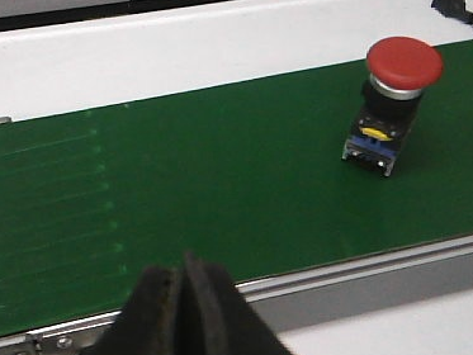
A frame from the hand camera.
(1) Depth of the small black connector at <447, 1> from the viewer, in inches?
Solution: 22.7 inches, roughly.
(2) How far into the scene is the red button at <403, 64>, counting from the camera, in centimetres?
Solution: That's 31.1 centimetres.
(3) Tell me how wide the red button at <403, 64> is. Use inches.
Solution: Probably around 1.4 inches.
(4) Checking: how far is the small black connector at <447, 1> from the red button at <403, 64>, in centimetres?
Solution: Best guess: 31.2 centimetres.
